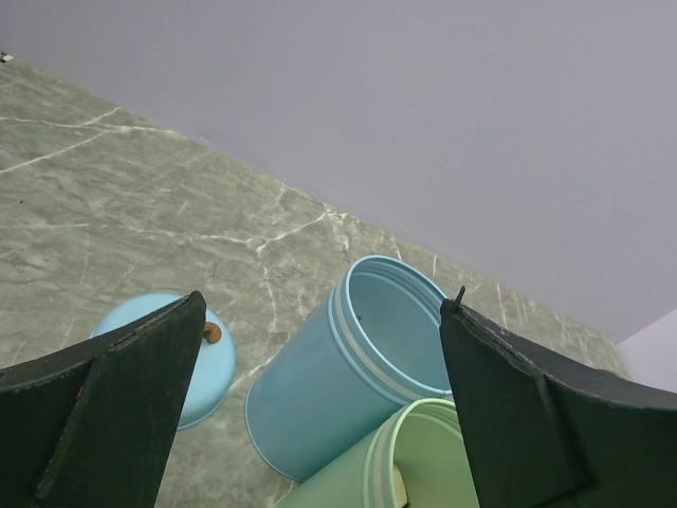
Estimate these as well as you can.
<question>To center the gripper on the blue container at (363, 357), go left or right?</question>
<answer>right</answer>
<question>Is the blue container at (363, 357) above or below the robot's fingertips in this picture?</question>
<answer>below</answer>
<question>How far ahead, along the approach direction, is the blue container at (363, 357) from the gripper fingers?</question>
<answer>around 0.027 m</answer>
